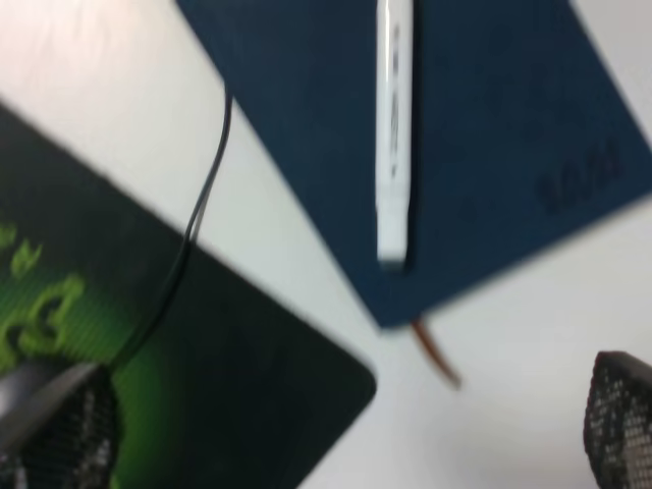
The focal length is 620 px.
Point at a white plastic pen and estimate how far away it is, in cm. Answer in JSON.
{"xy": [392, 51], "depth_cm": 27.4}
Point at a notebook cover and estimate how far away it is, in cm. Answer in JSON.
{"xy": [531, 148], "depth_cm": 29.2}
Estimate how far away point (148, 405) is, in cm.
33.0
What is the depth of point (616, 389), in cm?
10.7
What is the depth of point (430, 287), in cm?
30.5
